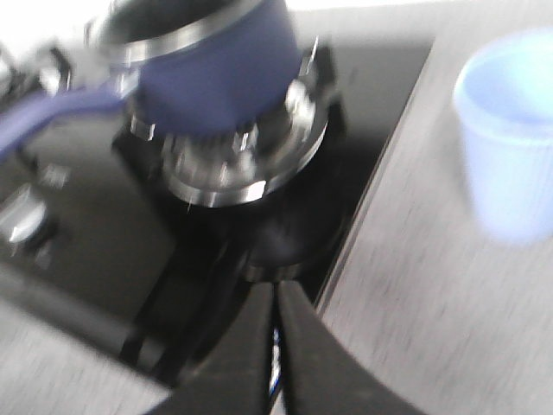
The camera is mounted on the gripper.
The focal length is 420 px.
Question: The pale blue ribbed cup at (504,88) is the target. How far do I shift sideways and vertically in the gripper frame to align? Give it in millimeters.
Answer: 145mm right, then 41mm up

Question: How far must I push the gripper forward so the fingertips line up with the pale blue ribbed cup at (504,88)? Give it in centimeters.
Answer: 17.8cm

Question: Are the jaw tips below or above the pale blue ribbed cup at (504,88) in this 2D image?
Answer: below

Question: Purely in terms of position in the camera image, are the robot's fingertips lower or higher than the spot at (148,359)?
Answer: higher

